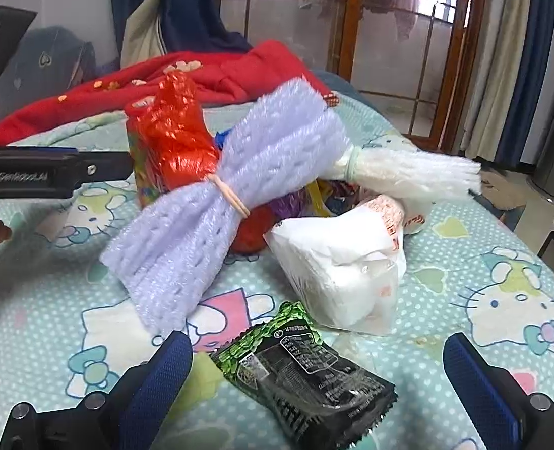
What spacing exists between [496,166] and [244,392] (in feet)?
7.70

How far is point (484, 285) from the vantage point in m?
0.18

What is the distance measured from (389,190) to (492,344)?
0.11m

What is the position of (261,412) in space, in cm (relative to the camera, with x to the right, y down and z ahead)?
(-0.9, 8.2, 11.8)

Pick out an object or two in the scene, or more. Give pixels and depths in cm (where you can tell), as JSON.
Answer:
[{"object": "white foam net", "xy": [412, 172]}, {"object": "black-and-green snack wrapper", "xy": [315, 388], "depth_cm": 10.8}, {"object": "white paper bag", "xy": [351, 273], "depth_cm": 14.1}]

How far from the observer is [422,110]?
6.136ft

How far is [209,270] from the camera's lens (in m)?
0.15

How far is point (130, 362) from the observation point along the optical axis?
13.8cm

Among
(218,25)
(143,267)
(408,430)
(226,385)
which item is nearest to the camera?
(408,430)

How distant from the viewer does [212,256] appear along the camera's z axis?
15.3 cm

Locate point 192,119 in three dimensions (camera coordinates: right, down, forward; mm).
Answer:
(-61, -74, 205)

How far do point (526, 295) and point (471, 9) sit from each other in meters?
2.18

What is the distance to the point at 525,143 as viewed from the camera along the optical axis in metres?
1.62

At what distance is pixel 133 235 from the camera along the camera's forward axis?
6.09 inches

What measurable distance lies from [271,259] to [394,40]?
196.0cm

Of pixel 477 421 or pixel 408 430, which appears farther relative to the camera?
pixel 408 430

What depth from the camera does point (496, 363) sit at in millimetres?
125

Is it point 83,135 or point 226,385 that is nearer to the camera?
point 226,385
